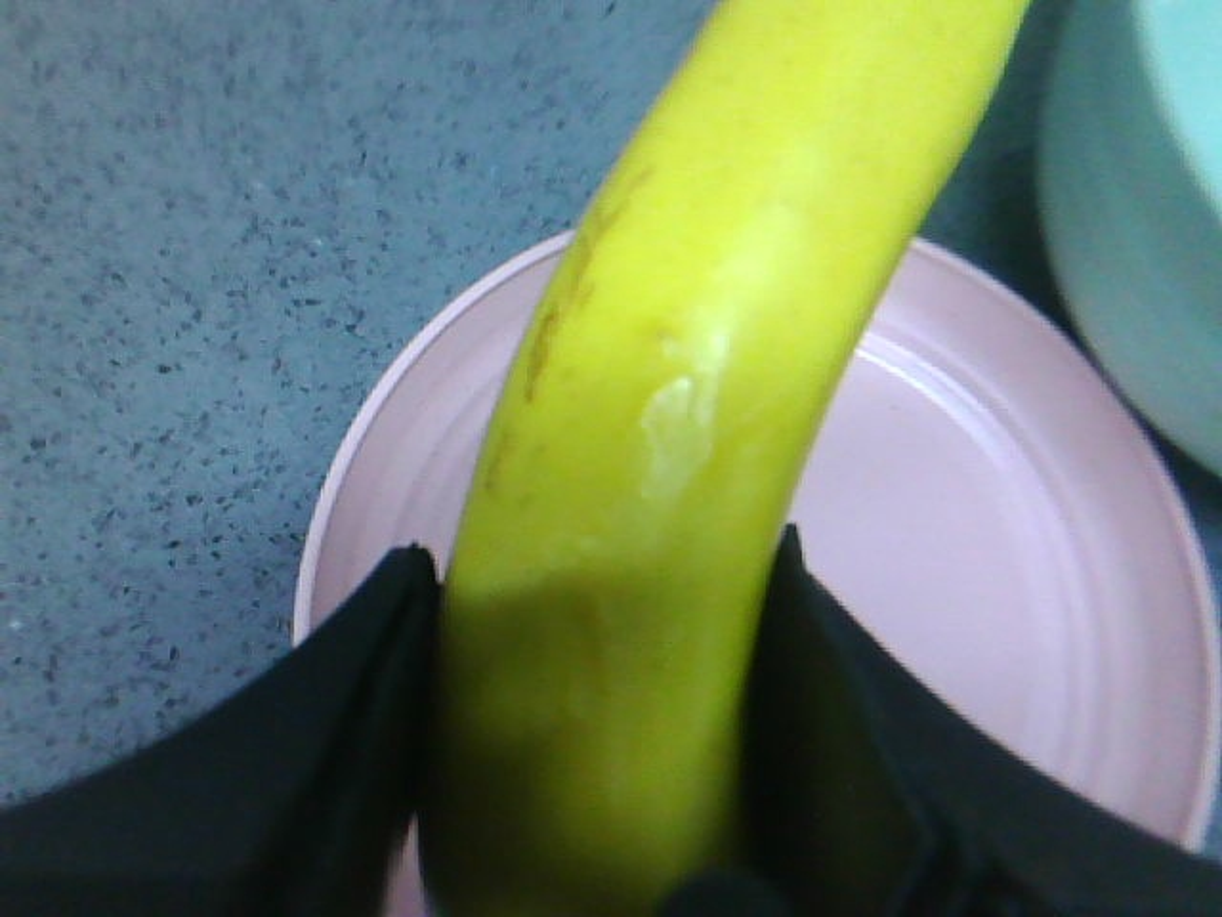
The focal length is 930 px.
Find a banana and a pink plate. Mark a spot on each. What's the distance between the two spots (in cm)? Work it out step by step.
Banana: pixel (701, 316), depth ≈ 9.9 cm
Pink plate: pixel (986, 507), depth ≈ 23.1 cm
Difference in the image plane ≈ 8.9 cm
Depth difference = 23.1 - 9.9 = 13.2 cm
Distance = sqrt(difference in the image plane^2 + depth difference^2) = sqrt(8.9^2 + 13.2^2) = 15.9 cm
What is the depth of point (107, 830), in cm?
6.4
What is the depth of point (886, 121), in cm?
10.7
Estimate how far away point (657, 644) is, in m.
0.099
